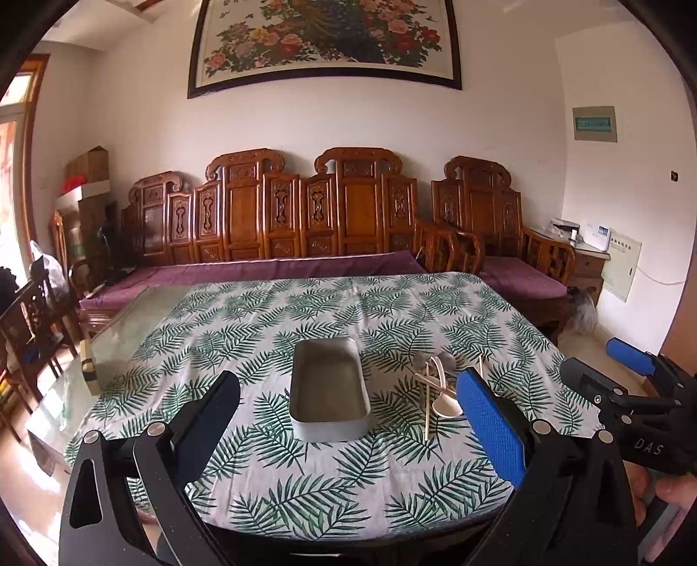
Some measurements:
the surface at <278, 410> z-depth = 43 cm.
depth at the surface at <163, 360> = 52 cm.
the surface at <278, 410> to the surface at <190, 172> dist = 169 cm.
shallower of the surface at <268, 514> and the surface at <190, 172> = The surface at <268, 514>.
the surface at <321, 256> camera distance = 156 cm.
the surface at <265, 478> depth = 30 cm.
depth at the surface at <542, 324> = 115 cm.
